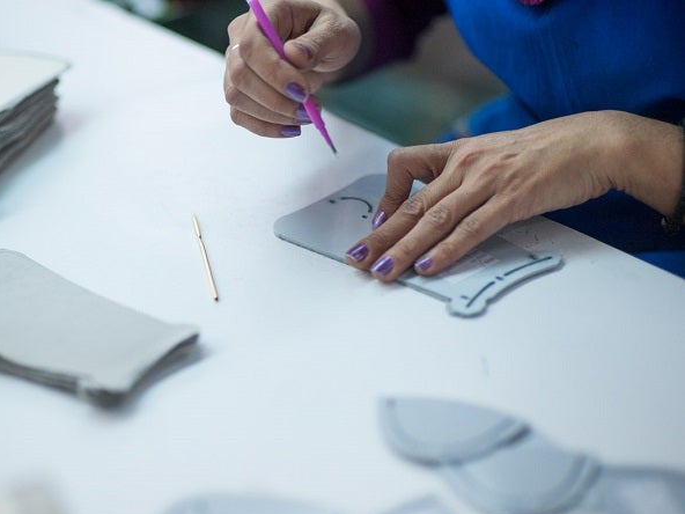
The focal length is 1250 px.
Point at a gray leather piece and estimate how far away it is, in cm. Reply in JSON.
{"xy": [447, 286], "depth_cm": 84.5}
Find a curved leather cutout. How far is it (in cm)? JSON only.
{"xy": [524, 478], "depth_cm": 71.2}
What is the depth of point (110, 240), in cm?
91.1
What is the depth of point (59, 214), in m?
0.947
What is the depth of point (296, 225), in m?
0.920
